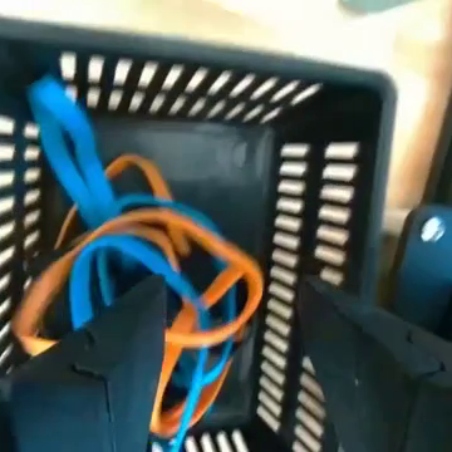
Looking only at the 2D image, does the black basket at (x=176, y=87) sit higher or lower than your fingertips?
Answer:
higher
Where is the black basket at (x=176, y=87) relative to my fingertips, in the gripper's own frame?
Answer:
left by 0.7 inches, up by 2.0 inches, forward by 1.3 inches
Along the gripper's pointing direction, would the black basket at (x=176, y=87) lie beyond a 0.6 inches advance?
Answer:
yes
